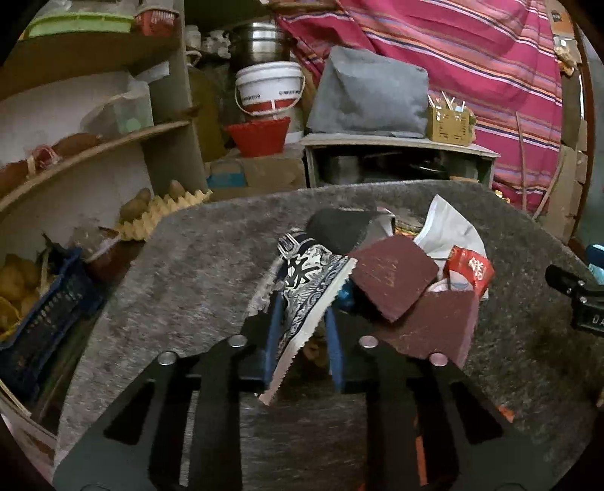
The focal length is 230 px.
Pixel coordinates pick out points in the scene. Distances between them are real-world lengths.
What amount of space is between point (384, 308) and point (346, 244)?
0.059m

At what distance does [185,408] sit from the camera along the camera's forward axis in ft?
0.176

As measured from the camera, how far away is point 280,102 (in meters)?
0.817

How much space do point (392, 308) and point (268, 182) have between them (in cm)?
63.4

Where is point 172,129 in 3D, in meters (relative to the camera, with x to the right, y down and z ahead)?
(-0.431, -0.371, 0.626)

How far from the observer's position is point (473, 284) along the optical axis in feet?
0.432

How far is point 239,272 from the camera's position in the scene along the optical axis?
0.263 metres

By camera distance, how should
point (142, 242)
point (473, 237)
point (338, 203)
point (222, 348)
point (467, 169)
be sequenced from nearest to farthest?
point (222, 348) < point (473, 237) < point (338, 203) < point (142, 242) < point (467, 169)

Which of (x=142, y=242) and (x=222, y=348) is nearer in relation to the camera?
(x=222, y=348)

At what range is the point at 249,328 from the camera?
3.47 inches

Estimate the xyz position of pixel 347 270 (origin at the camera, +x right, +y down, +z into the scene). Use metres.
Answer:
(0.022, 0.015, 0.111)

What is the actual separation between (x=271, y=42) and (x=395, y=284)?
3.366 feet

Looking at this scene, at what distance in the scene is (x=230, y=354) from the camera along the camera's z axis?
69 mm

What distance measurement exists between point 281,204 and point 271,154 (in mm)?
432

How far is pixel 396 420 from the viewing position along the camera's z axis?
0.042 metres

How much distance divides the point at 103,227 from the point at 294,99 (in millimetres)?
830

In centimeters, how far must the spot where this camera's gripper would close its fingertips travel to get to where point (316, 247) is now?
4.4

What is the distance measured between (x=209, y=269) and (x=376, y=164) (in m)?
0.883

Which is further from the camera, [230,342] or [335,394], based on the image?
[335,394]

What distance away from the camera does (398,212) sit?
13.76 inches

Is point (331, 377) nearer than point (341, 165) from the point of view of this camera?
Yes

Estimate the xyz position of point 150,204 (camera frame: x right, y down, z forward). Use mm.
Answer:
(-535, -128, 691)

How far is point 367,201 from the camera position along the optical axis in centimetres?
38.3

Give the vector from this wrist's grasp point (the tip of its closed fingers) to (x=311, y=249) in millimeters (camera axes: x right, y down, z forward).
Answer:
(7, -29, 31)

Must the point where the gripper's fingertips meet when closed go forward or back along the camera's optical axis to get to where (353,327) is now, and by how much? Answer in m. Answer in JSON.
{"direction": "back", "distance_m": 0.043}

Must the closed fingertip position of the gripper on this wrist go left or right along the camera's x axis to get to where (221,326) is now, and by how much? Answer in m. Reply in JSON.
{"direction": "left", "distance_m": 0.074}

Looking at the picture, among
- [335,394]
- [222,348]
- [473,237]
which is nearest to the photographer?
[222,348]
